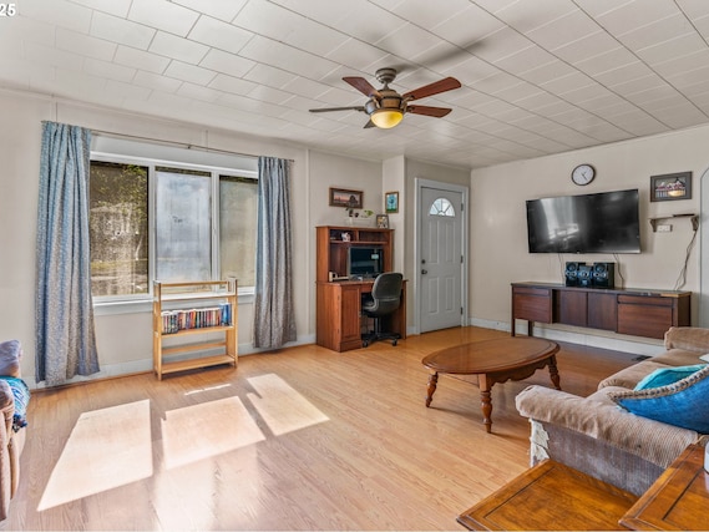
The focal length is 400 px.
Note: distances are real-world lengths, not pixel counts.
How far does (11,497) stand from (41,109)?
3.11 meters

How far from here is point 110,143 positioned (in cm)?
389

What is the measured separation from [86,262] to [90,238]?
1.16 ft

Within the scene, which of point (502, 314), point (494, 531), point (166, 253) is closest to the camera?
point (494, 531)

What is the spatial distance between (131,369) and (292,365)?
1585 mm

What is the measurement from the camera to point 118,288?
405 cm

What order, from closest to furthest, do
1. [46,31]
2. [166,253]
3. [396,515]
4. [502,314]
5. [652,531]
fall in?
[652,531] → [396,515] → [46,31] → [166,253] → [502,314]

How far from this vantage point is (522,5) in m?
2.17

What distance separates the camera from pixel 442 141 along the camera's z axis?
481cm

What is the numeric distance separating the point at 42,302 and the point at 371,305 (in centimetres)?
334

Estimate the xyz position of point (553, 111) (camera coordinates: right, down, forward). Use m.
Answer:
(1.90, -1.47, 3.80)

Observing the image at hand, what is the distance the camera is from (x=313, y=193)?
5.24 metres

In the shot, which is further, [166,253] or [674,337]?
[166,253]

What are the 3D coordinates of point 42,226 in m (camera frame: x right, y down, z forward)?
(-2.67, -0.34, 3.45)

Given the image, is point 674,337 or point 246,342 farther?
point 246,342

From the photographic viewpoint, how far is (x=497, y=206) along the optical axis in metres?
6.14

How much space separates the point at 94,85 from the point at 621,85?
13.9 ft

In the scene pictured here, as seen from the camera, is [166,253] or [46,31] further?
[166,253]

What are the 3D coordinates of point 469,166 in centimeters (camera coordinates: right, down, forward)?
(180, -156, 627)

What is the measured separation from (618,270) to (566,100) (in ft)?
8.16

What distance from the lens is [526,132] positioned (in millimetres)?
4469

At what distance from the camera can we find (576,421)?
4.64ft

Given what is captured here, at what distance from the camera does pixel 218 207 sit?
4.65 meters
